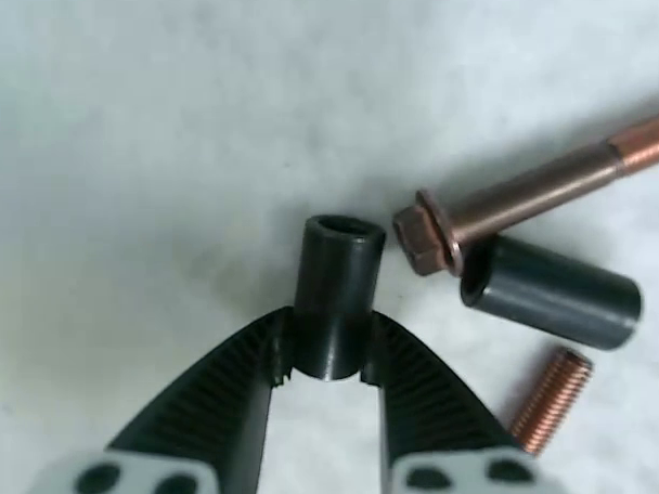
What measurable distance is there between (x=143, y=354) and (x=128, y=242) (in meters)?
0.03

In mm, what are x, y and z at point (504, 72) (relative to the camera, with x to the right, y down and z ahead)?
(40, -40, 112)

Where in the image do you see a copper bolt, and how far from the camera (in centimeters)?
(524,195), 11.4 centimeters

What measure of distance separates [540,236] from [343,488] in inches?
3.63

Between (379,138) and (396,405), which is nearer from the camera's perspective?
(396,405)

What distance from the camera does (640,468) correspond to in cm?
14.3

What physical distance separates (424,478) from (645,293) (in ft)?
0.28

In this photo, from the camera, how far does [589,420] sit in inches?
5.45

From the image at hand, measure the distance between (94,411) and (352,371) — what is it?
0.261 ft

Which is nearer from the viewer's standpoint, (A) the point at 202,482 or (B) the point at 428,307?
(A) the point at 202,482

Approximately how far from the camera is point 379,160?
0.393ft

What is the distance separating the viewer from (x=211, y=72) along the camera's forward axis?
0.12 m

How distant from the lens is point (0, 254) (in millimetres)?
130

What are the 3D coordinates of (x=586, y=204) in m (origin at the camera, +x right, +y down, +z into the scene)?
(0.062, -0.010, 0.120)

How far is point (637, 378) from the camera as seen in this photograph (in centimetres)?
13.4

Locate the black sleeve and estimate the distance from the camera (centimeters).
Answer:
[338,270], 10.7 centimeters

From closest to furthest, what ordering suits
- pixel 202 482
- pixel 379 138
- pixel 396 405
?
pixel 202 482 < pixel 396 405 < pixel 379 138

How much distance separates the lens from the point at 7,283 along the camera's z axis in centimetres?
13.2

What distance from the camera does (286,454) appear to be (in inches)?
5.72
